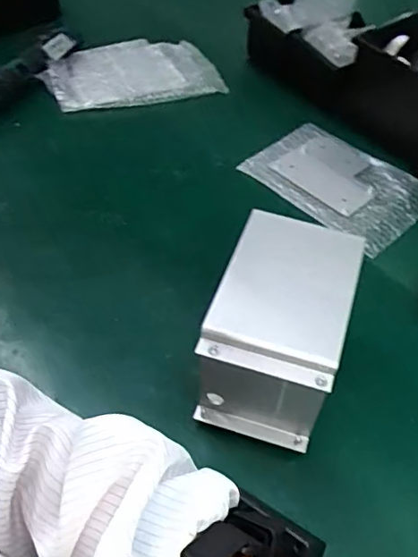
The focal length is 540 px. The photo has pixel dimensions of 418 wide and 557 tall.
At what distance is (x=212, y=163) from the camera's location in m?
0.751

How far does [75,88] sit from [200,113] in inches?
6.84

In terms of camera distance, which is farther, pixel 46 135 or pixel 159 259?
pixel 46 135

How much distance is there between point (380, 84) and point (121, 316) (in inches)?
20.83

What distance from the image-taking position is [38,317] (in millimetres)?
556

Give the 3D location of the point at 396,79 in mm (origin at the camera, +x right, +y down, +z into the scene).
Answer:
(270, -285, 803)

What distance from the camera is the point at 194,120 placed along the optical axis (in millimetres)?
810

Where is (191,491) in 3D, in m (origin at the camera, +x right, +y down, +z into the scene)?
(-0.010, 0.126, 0.311)

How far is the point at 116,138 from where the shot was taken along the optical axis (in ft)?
2.589

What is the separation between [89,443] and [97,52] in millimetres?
671

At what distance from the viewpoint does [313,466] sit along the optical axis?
459mm

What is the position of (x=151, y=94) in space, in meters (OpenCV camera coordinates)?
(-0.080, -0.258, 0.808)

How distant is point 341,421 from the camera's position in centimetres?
47.7

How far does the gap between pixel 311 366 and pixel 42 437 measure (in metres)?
0.191

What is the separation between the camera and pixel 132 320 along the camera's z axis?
566 millimetres

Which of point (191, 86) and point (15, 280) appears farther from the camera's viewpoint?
point (191, 86)

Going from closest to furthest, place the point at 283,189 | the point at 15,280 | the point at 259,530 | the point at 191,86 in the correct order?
the point at 259,530 < the point at 15,280 < the point at 283,189 < the point at 191,86

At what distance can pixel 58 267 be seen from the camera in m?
0.597

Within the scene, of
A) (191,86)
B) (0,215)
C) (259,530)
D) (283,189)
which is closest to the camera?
(259,530)

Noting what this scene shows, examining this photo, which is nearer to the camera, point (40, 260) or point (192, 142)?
point (40, 260)

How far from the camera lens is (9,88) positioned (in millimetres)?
767

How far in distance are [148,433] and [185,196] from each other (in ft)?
1.448

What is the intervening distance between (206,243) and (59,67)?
1.174 ft
